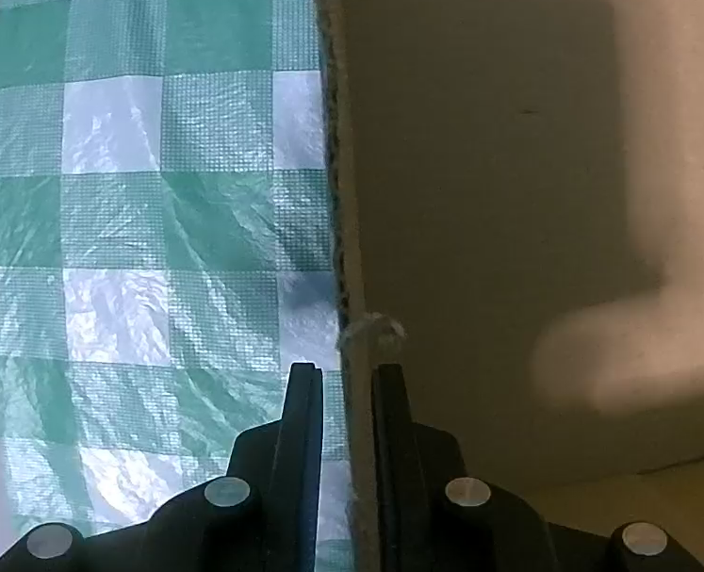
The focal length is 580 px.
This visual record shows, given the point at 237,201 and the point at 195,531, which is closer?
the point at 195,531

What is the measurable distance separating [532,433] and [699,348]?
0.216 feet

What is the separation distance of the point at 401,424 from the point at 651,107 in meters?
0.136

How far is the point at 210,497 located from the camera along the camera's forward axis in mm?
78

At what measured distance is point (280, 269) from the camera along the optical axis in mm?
166

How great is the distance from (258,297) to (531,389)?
0.287ft

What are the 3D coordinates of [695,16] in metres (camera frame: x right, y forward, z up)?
(0.120, 0.158, 0.090)

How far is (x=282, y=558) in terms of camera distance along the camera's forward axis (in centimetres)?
7.3

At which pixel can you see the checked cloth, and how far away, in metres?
(155, 123), 0.161 metres

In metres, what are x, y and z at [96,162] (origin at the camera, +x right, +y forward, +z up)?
(-0.078, 0.162, 0.037)

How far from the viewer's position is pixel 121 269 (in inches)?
6.51

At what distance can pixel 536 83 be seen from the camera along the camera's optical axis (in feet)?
0.527

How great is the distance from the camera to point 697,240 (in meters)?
0.167

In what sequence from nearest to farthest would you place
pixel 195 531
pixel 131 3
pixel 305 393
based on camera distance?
pixel 195 531, pixel 305 393, pixel 131 3

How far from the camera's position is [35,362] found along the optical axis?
0.168 metres

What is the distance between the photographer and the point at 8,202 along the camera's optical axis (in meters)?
0.162

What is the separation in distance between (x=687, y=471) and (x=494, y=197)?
0.389 feet
